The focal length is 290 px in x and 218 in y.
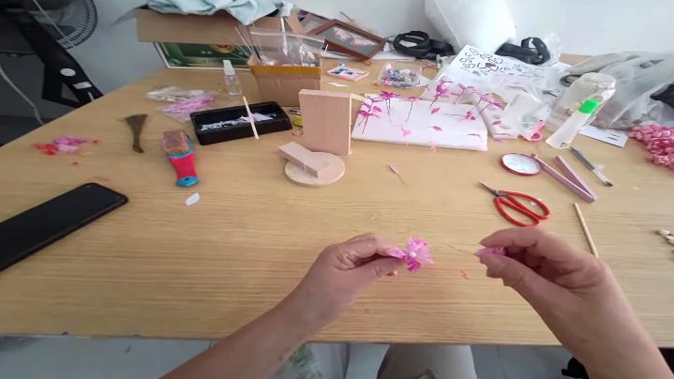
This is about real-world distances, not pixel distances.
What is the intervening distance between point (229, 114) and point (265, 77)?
0.406ft

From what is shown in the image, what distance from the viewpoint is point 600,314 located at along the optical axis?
16.2cm

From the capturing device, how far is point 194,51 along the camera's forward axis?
2.522 feet

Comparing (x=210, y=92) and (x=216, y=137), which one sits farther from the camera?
(x=210, y=92)

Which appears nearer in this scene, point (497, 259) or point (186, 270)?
point (497, 259)

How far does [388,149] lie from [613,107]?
611 millimetres

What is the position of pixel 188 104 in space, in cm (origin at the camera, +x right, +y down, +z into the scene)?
(-31.1, -24.6, 65.9)

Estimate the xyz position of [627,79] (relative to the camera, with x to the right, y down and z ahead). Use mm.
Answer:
(702, -343, 548)

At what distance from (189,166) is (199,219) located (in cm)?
13.2

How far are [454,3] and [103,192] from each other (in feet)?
3.624

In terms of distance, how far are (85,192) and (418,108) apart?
0.582 meters

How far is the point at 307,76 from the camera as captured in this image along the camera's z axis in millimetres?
586

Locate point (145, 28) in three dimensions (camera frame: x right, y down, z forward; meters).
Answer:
(-0.430, -0.487, 0.676)

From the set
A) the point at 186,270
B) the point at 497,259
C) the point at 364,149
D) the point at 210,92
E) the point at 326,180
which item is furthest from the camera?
the point at 210,92

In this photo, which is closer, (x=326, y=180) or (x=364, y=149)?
(x=326, y=180)

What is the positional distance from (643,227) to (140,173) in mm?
781

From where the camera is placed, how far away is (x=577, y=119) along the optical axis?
18.58 inches

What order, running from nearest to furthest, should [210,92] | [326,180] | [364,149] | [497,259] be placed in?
1. [497,259]
2. [326,180]
3. [364,149]
4. [210,92]

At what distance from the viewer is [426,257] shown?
27.8 cm

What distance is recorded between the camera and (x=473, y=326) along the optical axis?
12.68 inches

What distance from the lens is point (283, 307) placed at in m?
0.273

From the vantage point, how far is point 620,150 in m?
0.520

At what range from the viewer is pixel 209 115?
1.953 ft
